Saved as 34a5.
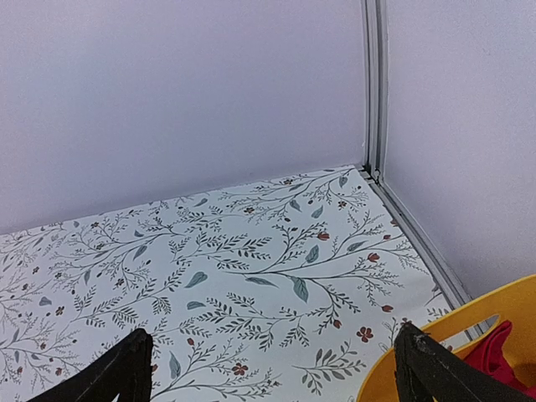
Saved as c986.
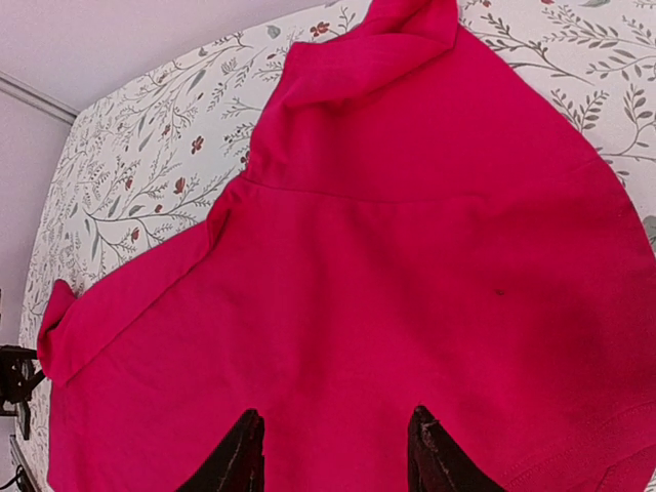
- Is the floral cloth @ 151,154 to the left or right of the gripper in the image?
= left
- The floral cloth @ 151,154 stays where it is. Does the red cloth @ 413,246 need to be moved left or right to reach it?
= left
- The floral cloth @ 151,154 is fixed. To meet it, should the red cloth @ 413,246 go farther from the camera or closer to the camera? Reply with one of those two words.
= farther
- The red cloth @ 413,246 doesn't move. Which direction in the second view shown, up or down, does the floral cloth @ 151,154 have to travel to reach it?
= down
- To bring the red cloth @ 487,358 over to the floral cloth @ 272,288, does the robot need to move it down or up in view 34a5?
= up
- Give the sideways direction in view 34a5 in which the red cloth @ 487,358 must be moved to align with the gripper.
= left
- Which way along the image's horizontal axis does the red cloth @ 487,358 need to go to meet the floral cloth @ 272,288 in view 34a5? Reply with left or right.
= left
